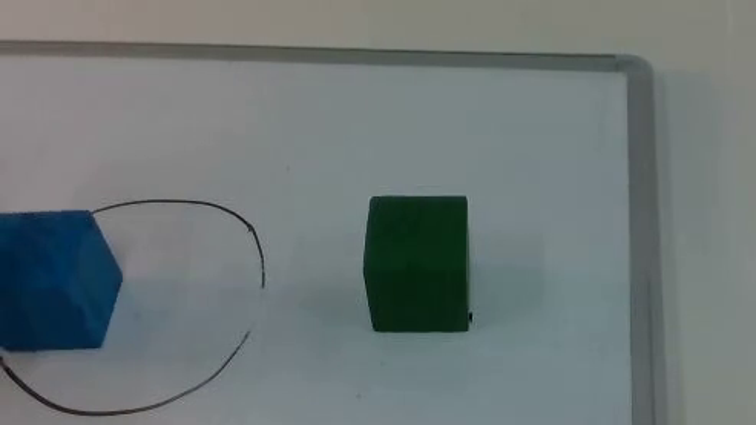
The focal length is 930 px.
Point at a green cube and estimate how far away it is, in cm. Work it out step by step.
Position in the image: (419, 261)
Endpoints: (416, 197), (416, 332)
Span in the image = 332 - 197 = 135 px
Actual span ≈ 6.7 cm
Distance = focal length * actual span / span in the image = 930 * 6.7 / 135 = 46.2 cm
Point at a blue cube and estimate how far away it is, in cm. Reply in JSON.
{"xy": [57, 280], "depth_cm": 43.1}
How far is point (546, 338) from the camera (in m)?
0.47
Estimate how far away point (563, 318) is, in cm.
47.3
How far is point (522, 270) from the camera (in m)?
0.49
